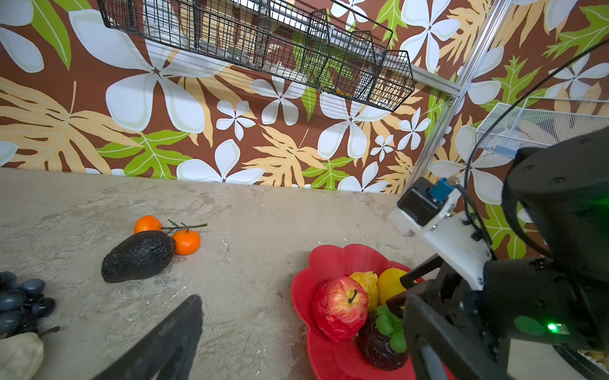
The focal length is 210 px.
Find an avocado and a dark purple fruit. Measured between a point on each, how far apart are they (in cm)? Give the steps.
Avocado: at (138, 259), depth: about 26.9 cm
Dark purple fruit: at (381, 357), depth: about 25.6 cm
Gap across the image: about 32.1 cm
Depth gap = 26.9 - 25.6 = 1.3 cm
Distance = sqrt(gap across the image^2 + depth gap^2) = sqrt(32.1^2 + 1.3^2) = 32.1 cm
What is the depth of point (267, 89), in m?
0.541
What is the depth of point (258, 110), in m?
0.557
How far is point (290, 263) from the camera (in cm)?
39.0
